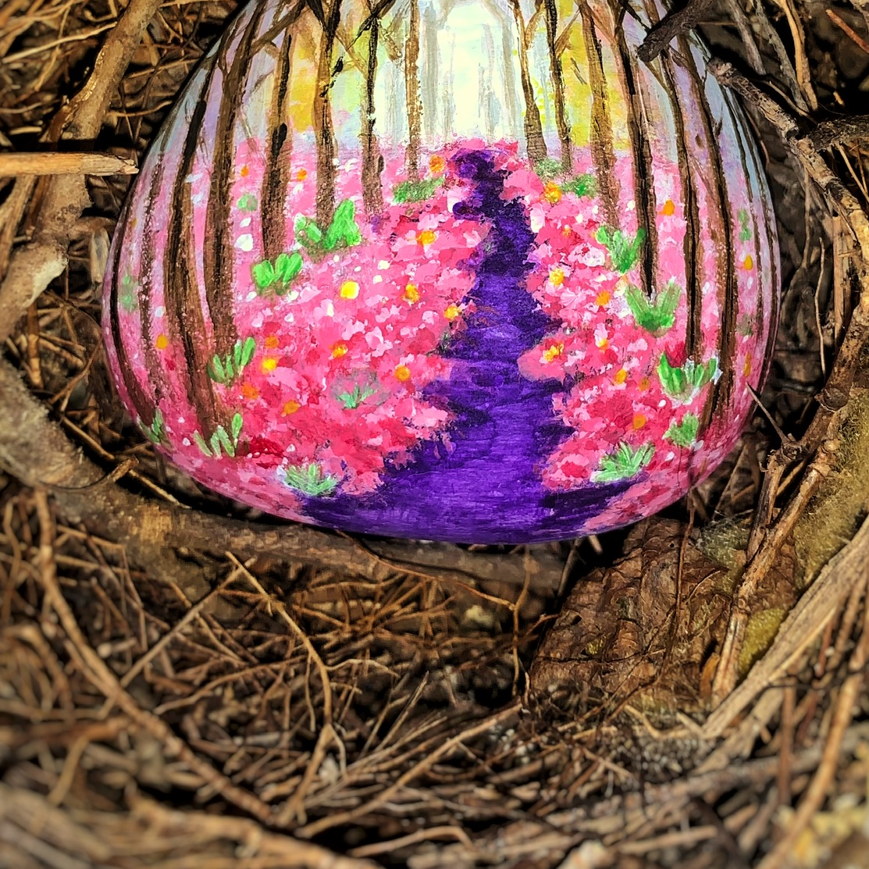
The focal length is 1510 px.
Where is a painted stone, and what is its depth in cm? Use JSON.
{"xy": [450, 240], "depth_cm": 14.2}
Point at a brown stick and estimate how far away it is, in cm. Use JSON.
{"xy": [87, 129], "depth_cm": 15.9}
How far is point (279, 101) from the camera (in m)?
0.147
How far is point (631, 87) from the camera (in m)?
0.149
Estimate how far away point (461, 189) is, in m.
0.142
